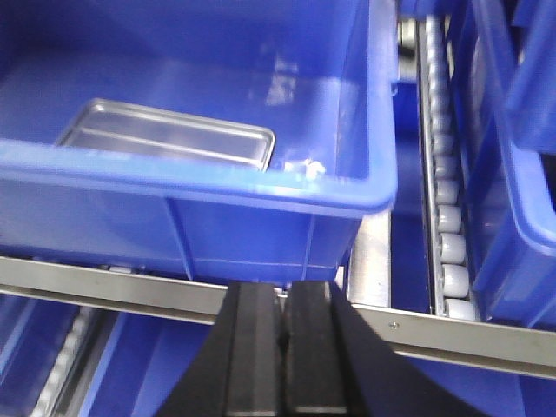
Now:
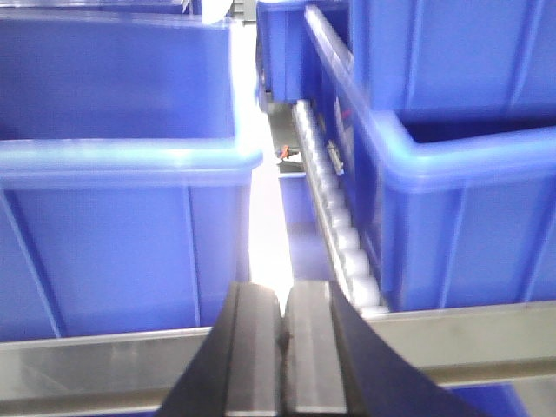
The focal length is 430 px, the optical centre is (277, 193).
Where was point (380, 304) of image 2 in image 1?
[466, 298]
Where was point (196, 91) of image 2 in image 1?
[322, 24]
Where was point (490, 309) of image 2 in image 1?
out of view
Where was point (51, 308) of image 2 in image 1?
[187, 261]
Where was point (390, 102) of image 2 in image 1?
[538, 142]
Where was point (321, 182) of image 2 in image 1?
[435, 140]
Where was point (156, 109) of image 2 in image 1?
[278, 39]
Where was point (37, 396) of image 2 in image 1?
[168, 306]
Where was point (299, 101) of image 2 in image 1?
[428, 17]
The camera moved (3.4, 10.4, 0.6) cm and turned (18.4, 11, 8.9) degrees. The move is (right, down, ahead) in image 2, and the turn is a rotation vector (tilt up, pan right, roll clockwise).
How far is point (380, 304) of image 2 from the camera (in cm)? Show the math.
In image 1: (466, 298)
Lens distortion: small
Without the rotation = (466, 298) rotated by (-18.4, -11, -8.9) degrees = (416, 420)
Shift in y = 420 - 304 = 116 px
Pixels from centre = 420 - 193 = 227 px
Depth = (focal length · move down - pixels from centre · move ahead) / shift = (430 · 10.4 - 227 · 0.6) / 116 = (4472 - 136.2) / 116 = 4335.8 / 116 = 37.4 cm
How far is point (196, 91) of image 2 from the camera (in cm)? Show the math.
In image 1: (322, 24)
Lens distortion: small
Without the rotation = (322, 24) rotated by (-18.4, -11, -8.9) degrees = (224, 171)
Shift in y = 171 - 91 = 80 px
Pixels from centre = 171 - 193 = -22 px
Depth = (focal length · move down - pixels from centre · move ahead) / shift = (430 · 10.4 - (-22) · 0.6) / 80 = (4472 - (-13.2)) / 80 = 4485.2 / 80 = 56.1 cm
